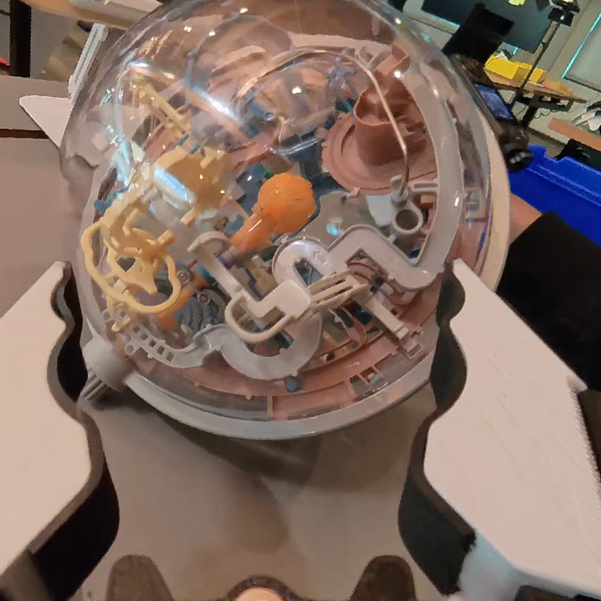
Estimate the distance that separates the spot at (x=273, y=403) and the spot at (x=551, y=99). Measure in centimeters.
I'd say 512.7 cm.
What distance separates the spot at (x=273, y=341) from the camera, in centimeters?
Approximately 15.4 cm.
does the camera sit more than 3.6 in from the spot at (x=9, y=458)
no
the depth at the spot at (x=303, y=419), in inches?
It's roughly 6.2 in from the lens.
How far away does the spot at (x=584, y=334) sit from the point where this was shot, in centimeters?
41.2 cm, roughly.
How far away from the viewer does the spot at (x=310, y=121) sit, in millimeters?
Looks like 148 mm.
